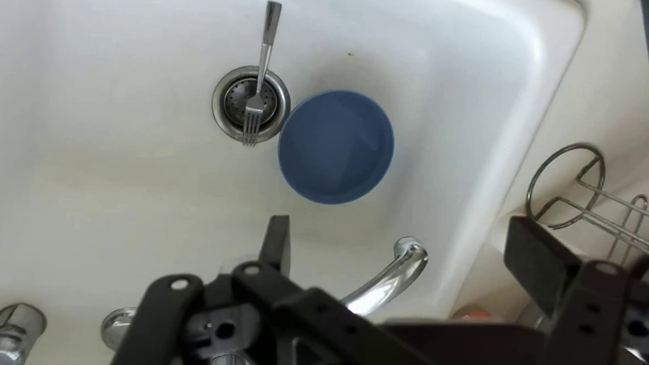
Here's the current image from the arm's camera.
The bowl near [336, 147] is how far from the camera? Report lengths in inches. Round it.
About 24 inches.
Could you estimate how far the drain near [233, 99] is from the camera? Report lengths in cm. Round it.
Around 58 centimeters.
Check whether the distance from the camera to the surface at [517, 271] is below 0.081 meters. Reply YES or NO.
NO.
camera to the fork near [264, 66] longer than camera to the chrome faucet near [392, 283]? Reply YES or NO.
YES.
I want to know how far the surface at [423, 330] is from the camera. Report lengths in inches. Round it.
It's 4 inches away.
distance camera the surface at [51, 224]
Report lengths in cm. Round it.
About 57 centimeters.
